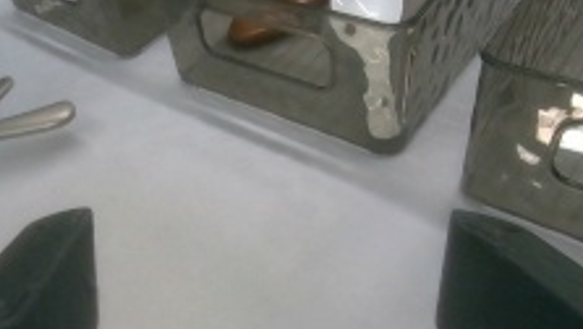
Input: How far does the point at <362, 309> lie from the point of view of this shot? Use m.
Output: About 0.239 metres from the camera.
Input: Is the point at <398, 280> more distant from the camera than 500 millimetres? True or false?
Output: false
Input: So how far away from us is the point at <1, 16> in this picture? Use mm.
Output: The depth is 444 millimetres.
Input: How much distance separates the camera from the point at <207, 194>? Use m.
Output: About 0.292 metres from the camera.
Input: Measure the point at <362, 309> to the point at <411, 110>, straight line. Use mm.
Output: Estimated: 102 millimetres.
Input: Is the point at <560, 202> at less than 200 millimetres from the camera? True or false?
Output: false
